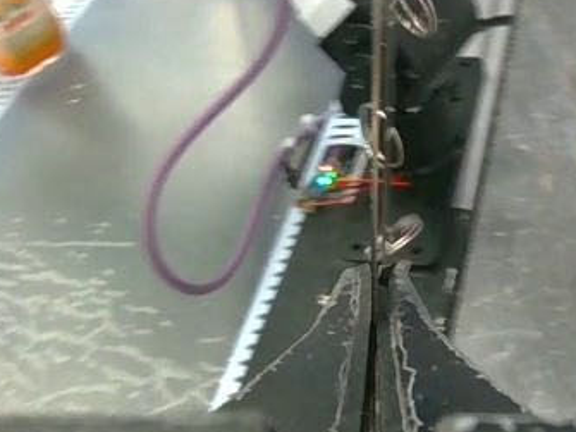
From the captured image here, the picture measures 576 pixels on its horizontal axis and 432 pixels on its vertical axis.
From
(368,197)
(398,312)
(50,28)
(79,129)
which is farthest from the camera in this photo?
(50,28)

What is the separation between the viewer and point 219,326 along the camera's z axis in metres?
0.486

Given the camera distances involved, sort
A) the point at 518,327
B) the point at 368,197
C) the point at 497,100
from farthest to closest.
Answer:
the point at 497,100 → the point at 368,197 → the point at 518,327

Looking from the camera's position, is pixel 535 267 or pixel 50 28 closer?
pixel 535 267

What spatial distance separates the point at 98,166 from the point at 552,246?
1.234ft

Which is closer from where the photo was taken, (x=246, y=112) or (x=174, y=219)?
(x=174, y=219)

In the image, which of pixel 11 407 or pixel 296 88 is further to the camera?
pixel 296 88

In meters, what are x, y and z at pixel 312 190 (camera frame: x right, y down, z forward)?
(0.019, -0.018, 0.526)

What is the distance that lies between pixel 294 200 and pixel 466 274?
143mm

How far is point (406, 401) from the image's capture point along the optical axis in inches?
3.16

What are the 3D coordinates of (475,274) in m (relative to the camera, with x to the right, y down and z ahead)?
(0.116, 0.036, 0.449)

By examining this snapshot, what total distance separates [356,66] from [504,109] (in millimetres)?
162

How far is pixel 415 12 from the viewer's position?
0.408 meters

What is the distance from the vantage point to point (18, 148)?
68.7 cm

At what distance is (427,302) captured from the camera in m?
0.446

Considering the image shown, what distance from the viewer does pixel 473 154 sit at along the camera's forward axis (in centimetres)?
50.9

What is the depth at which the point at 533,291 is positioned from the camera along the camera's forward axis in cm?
42.6

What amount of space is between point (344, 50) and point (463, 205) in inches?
5.30

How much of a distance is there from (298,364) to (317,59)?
1.846 ft

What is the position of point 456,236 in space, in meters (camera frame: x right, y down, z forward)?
(0.109, 0.013, 0.468)

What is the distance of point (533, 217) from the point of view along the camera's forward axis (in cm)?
46.0

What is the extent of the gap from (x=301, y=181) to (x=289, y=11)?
0.228 meters

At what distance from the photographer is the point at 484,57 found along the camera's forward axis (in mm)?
570
